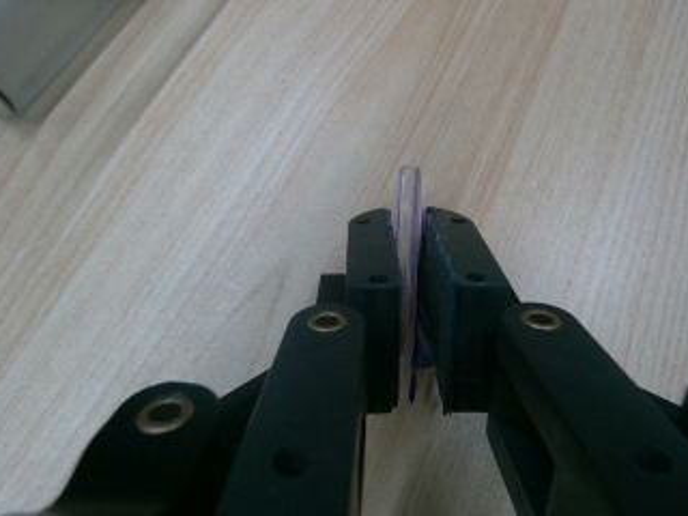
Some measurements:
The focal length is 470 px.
Prompt: Which is nearest the camera out of the spot at (89, 467) and the spot at (392, 123)?
Response: The spot at (89, 467).

Prompt: does the spot at (342, 121) exceed 9.3 cm in distance from the camera
Response: Yes.

Prompt: Q: distance between the spot at (254, 263) and the spot at (54, 218)? Answer in cm. No need to be exact.
Response: 6 cm.

Prompt: distance from camera to the spot at (254, 263)? Answer in cm. No need to be exact.
Response: 12 cm.

Prompt: Depth estimate for the spot at (390, 142), please. Answer in cm. No need to be exact.
Response: 13 cm.

Prompt: What's the distance to the spot at (54, 218) from the camera position? Answer in cm. No need to be exact.
Response: 13 cm.

